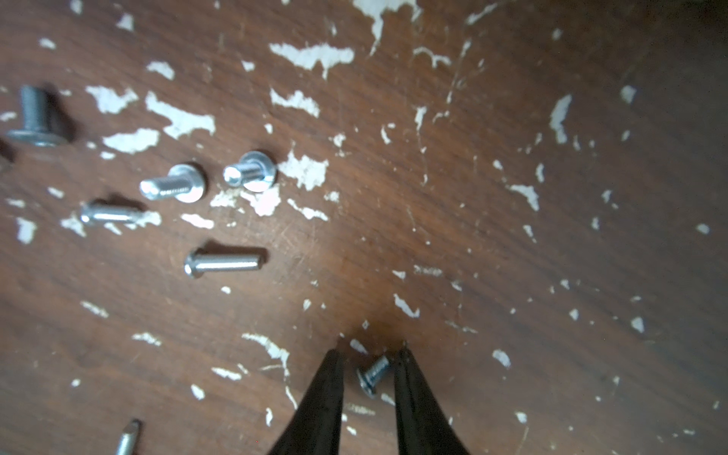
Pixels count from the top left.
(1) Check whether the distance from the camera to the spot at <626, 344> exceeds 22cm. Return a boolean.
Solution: False
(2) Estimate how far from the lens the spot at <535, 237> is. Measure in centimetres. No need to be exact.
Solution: 8cm.
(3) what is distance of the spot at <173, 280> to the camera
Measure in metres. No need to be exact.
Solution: 0.09m.
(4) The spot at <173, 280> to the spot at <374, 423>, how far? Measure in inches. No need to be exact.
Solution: 4in.
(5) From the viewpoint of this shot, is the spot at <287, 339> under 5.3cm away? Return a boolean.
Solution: False
